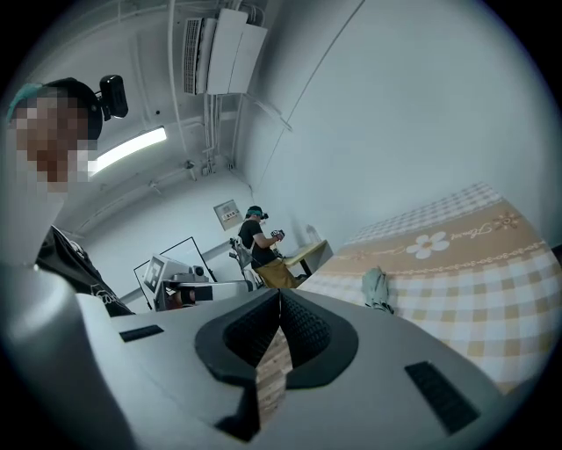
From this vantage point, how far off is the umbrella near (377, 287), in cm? Around 30.4 cm.
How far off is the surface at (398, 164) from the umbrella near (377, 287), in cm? Roughly 89.1 cm in a straight line.
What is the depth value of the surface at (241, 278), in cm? Depth: 249.7 cm.
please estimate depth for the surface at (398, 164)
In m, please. About 0.689 m from the camera.
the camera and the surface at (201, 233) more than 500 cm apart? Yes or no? No
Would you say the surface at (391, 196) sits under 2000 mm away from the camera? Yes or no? Yes
